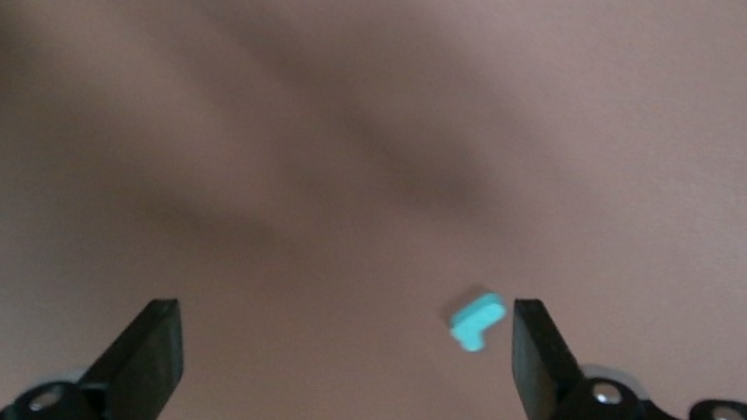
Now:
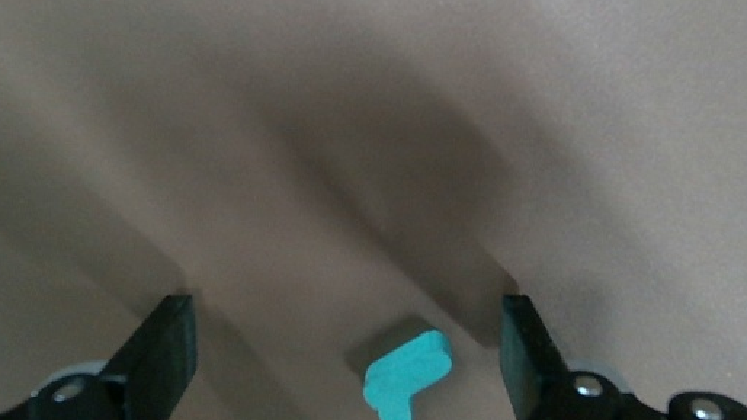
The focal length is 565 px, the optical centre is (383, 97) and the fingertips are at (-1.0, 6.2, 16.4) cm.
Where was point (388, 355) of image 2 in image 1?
[463, 308]
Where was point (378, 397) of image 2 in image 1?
[459, 332]
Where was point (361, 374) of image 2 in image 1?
[447, 320]
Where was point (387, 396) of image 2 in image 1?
[465, 331]
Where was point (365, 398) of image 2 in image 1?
[451, 333]
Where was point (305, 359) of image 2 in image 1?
[413, 314]
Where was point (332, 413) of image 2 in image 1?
[430, 344]
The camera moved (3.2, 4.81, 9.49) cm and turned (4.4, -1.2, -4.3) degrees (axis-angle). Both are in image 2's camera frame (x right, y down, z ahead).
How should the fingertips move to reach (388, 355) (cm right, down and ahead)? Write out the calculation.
Same point in image 1: (463, 308)
Lens distortion: small
With the camera's turn undone = (463, 308) rotated by (-4.4, 1.2, 4.3) degrees = (460, 366)
Shift in x = 460 - 388 = 72 px
Pixels from centre = 460 - 383 = 77 px
Depth = (focal length * move right - pixels from centre * move ahead) / shift = (565 * 3.2 - 77 * 9.49) / 72 = (1808 - 730.73) / 72 = 1077.27 / 72 = 15.0 cm
Right of the camera = (x - centre x) * depth / focal length = (388 - 383) * 15.0 / 565 = 0.1 cm
Down from the camera = (y - centre y) * depth / focal length = (355 - 97) * 15.0 / 565 = 6.8 cm
Offset = (right, down, depth) - fingertips = (0.1, 6.8, 15.0) - (-1.0, 6.2, 16.4) = (1.1, 0.6, -1.4) cm
Would the fingertips close on that exact spot? yes
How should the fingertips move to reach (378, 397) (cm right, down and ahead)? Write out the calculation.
Same point in image 1: (459, 332)
Lens distortion: small
With the camera's turn undone = (459, 332) rotated by (-4.4, 1.2, 4.3) degrees = (454, 391)
Shift in x = 454 - 378 = 76 px
Pixels from centre = 454 - 383 = 71 px
Depth = (focal length * move right - pixels from centre * move ahead) / shift = (565 * 3.2 - 71 * 9.49) / 76 = (1808 - 673.79) / 76 = 1134.21 / 76 = 14.9 cm
Right of the camera = (x - centre x) * depth / focal length = (378 - 383) * 14.9 / 565 = -0.1 cm
Down from the camera = (y - centre y) * depth / focal length = (397 - 97) * 14.9 / 565 = 7.9 cm
Offset = (right, down, depth) - fingertips = (-0.1, 7.9, 14.9) - (-1.0, 6.2, 16.4) = (0.9, 1.7, -1.5) cm
Would the fingertips close on that exact spot? maybe
